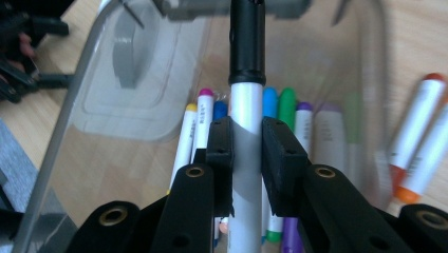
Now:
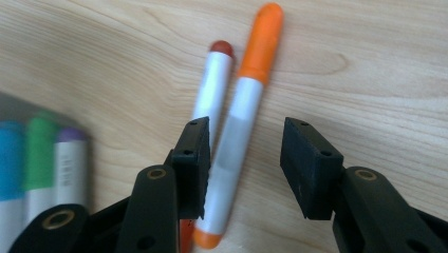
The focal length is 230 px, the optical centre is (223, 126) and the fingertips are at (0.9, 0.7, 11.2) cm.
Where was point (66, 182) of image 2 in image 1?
[305, 137]
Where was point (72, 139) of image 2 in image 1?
[309, 110]
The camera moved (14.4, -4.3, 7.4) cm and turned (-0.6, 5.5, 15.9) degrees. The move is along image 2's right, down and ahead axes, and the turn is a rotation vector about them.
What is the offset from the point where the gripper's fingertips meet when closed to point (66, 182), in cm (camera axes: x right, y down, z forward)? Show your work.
In image 1: (305, 137)
Lens distortion: small
Corrected for the turn = (305, 137) rotated by (0.6, -5.5, -15.9) degrees = (281, 115)
Shift in x = 281 − 66 = 215 px
Pixels from centre = 281 − 223 = 58 px
Depth = (focal length × move right − pixels from centre × move ahead) / shift = (230 × 14.4 − 58 × 7.4) / 215 = (3312 − 429.2) / 215 = 2882.8 / 215 = 13.4 cm
Right of the camera ≈ -9.3 cm
Down from the camera ≈ 3.3 cm
From the fingertips = (right, down, depth) − fingertips = (-9.3, 3.3, 13.4) − (0.9, 0.7, 11.2) = (-10.2, 2.6, 2.2) cm
If I closed now, would that point be between the fingertips? no
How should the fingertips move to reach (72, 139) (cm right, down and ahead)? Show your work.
In image 1: (309, 110)
Lens distortion: small
Corrected for the turn = (309, 110) rotated by (0.6, -5.5, -15.9) degrees = (277, 89)
Shift in x = 277 − 72 = 205 px
Pixels from centre = 277 − 223 = 54 px
Depth = (focal length × move right − pixels from centre × move ahead) / shift = (230 × 14.4 − 54 × 7.4) / 205 = (3312 − 399.6) / 205 = 2912.4 / 205 = 14.2 cm
Right of the camera = (x − centre x) × depth / focal length = (72 − 223) × 14.2 / 230 = -9.3 cm
Down from the camera = (y − centre y) × depth / focal length = (139 − 126) × 14.2 / 230 = 0.8 cm
From the fingertips = (right, down, depth) − fingertips = (-9.3, 0.8, 14.2) − (0.9, 0.7, 11.2) = (-10.2, 0.1, 3.0) cm
If I closed now, would that point be between the fingertips? no
